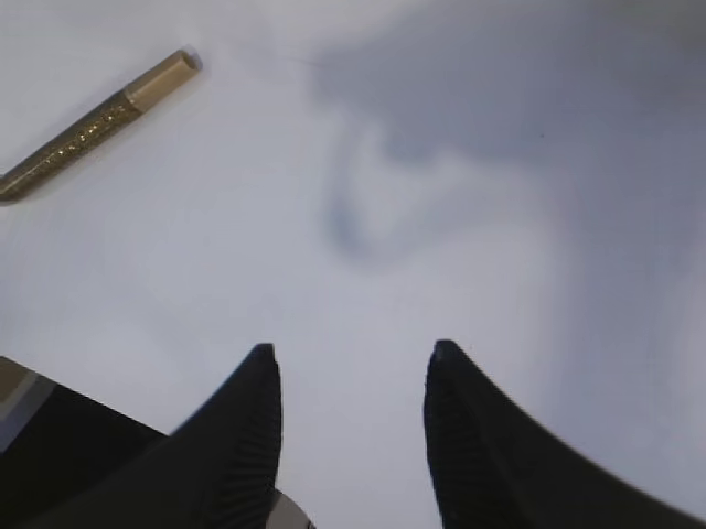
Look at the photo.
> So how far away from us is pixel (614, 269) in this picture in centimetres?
~24.1 cm
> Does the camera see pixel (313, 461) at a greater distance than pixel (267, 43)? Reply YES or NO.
YES
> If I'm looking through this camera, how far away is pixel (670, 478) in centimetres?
~25.6 cm
